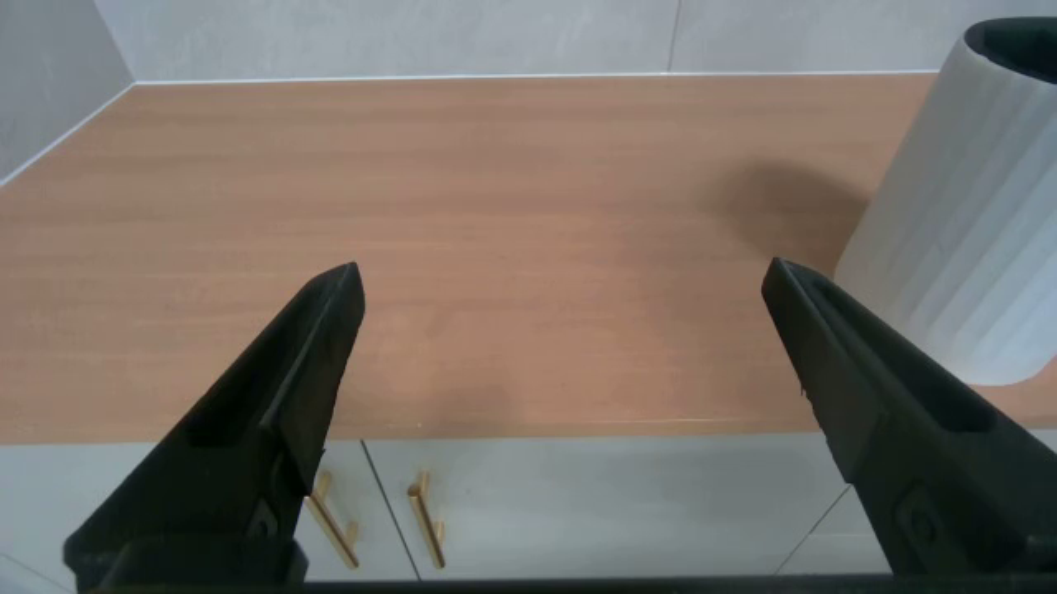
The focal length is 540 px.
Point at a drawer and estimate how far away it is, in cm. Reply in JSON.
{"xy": [630, 505], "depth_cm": 47.8}
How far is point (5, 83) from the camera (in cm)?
60.7
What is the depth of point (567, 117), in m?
0.71
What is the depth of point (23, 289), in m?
0.46
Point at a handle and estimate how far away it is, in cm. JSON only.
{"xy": [431, 527], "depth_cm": 45.0}
